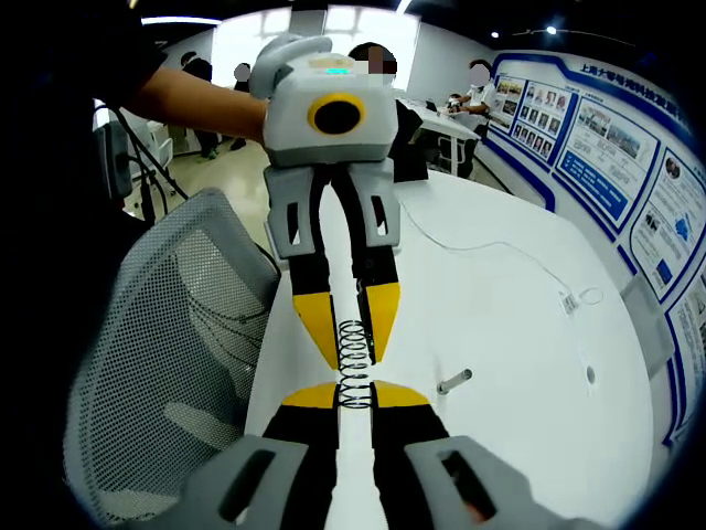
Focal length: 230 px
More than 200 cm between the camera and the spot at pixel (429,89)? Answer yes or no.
Yes.
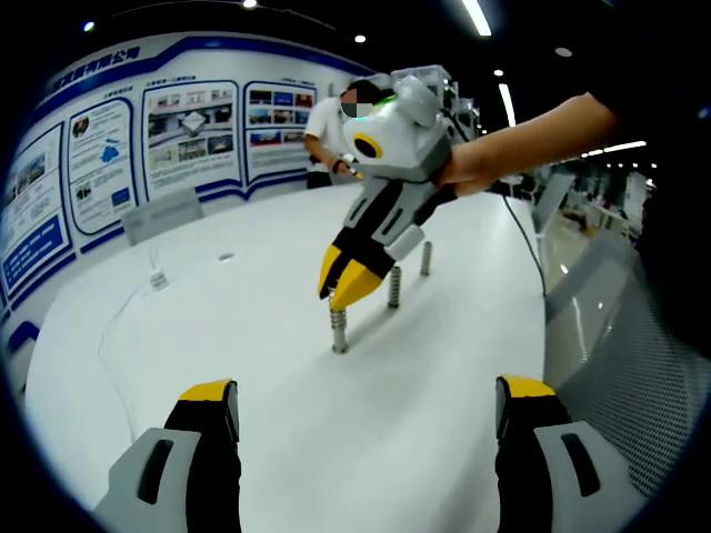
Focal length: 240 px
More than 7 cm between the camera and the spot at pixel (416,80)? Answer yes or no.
Yes.
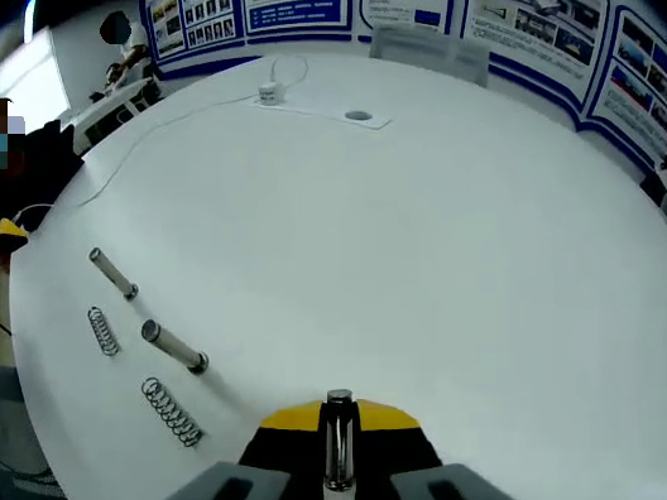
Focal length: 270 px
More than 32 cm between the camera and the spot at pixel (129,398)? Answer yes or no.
No.
